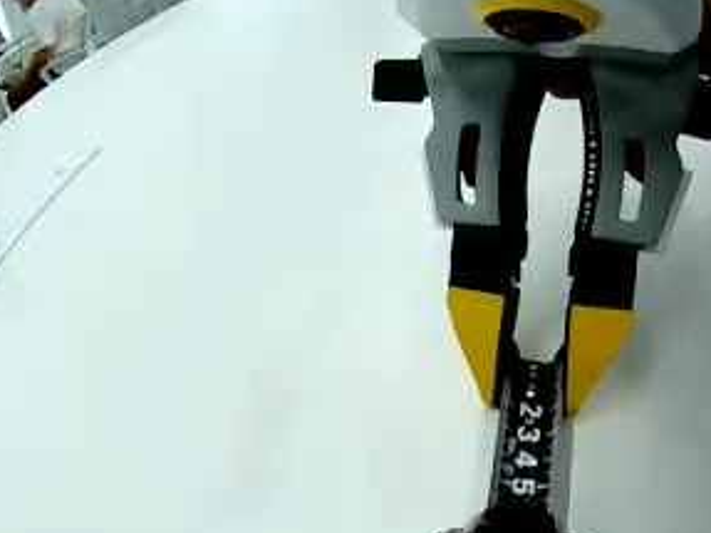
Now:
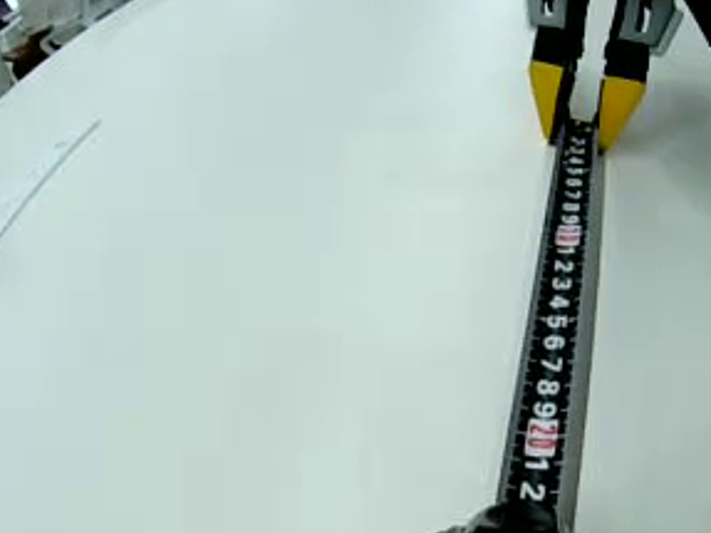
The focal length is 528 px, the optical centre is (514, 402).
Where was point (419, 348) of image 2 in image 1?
[412, 372]
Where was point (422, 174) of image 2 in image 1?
[412, 205]
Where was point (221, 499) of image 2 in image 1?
[216, 520]
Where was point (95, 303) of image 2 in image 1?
[91, 329]
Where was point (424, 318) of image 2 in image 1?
[416, 343]
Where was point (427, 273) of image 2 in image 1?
[418, 300]
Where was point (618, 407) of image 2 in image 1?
[608, 425]
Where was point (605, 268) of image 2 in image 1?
hidden
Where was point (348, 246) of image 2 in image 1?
[340, 275]
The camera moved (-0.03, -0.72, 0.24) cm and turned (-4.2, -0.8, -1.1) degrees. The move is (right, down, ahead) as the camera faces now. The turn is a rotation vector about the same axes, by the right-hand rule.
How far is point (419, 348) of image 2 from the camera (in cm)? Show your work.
Match in image 1: (412, 372)
Lens distortion: small
Without the rotation = (412, 372) rotated by (4.2, 0.8, 1.1) degrees = (420, 331)
Disparity in y = 331 - 348 = -17 px
Pixels from centre = 331 - 402 = -71 px
Depth = (focal length · move down - pixels from centre · move ahead) / disparity = (528 · (-0.72) - (-71) · 0.24) / (-17) = (-380.16 - (-17.04)) / (-17) = -363.12 / (-17) = 21.4 cm
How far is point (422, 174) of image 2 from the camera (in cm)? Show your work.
Match in image 1: (412, 205)
Lens distortion: too large to triangulate
Estimated depth ≈ 26.6 cm
